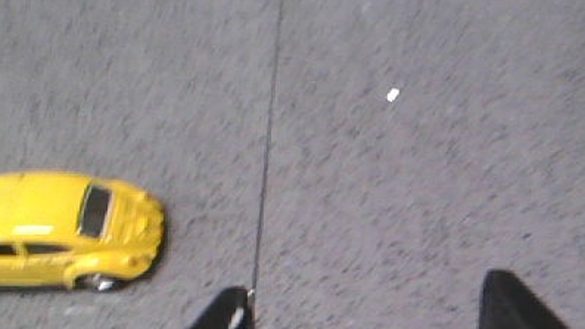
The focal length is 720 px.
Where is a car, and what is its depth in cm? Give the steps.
Position in the image: (31, 229)
Endpoints: (33, 171), (35, 285)
Size in pixels = sqrt((35 - 33)^2 + (285 - 171)^2) = 114 px
Real size: about 4.8 cm
Depth = focal length * real size / size in pixels = 720 * 4.8 / 114 = 30.3 cm
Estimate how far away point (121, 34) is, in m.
0.420
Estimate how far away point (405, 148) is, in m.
0.357
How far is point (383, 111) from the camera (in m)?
0.373
